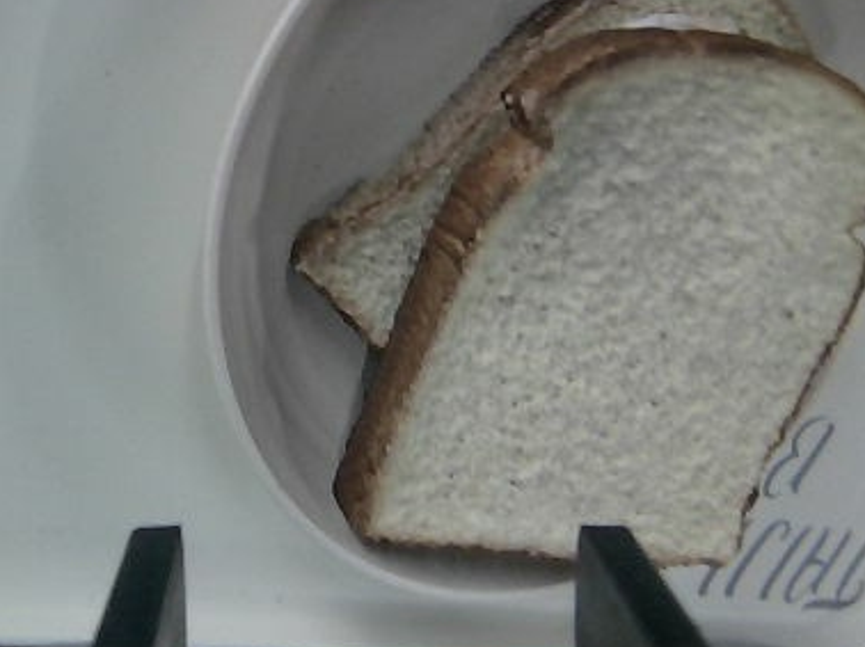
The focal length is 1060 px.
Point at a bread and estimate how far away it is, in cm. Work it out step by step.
Pixel: (641, 270)
Edge pixels: (531, 551), (732, 38)
Size in pixels = √((732 − 531)² + (551 − 38)²) = 551 px
Physical size ≈ 12.9 cm
Depth = focal length × physical size / size in pixels = 1060 × 12.9 / 551 = 24.8 cm
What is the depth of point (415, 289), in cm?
23.5
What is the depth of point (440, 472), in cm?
24.3
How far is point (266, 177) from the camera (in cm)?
24.5
